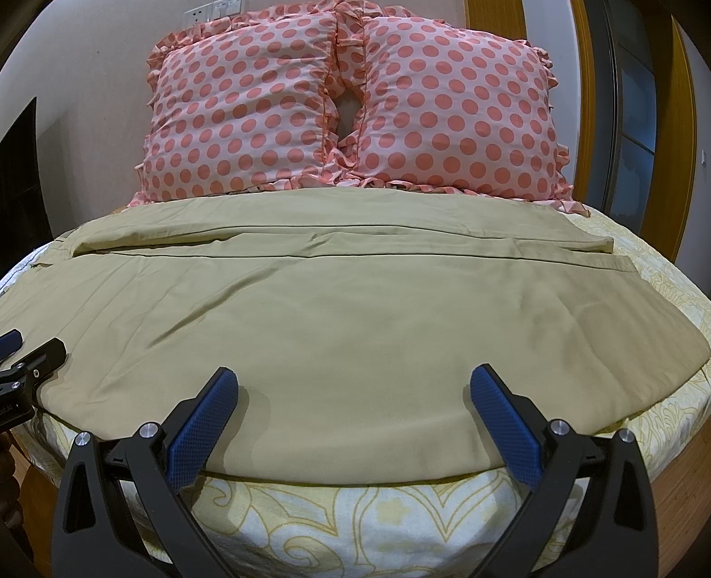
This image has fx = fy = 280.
> Order the bed seen at x=401, y=508 and the spot at pixel x=470, y=225 by distance to the camera: which is closest?
the bed seen at x=401, y=508
> What's the camera-distance offset of the spot at pixel x=458, y=153 beyond the spot at pixel x=243, y=301?
~0.208 m
> Between the spot at pixel x=128, y=269 and the spot at pixel x=465, y=218, which is further from where the shot was taken?
the spot at pixel x=465, y=218
> Depth of the spot at pixel x=426, y=205 from the viewer?
~0.341 m
> Depth estimate for the spot at pixel x=186, y=92, please.
~0.379 m
